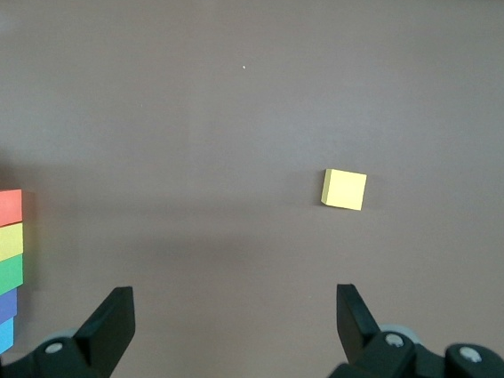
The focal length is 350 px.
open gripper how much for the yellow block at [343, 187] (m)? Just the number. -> 0.066
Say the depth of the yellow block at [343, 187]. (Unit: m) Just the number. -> 0.587
